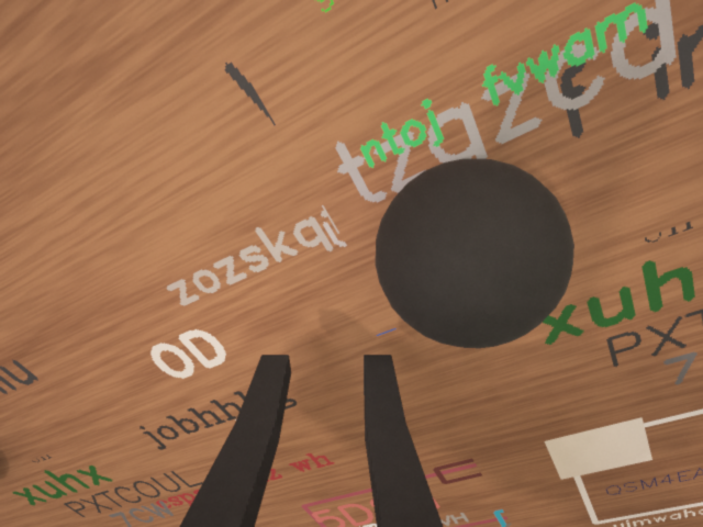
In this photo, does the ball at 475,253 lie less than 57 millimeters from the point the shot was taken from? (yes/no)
No
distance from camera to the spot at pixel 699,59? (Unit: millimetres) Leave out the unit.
113
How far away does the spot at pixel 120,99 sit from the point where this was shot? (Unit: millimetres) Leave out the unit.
129
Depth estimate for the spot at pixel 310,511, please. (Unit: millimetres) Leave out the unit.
249
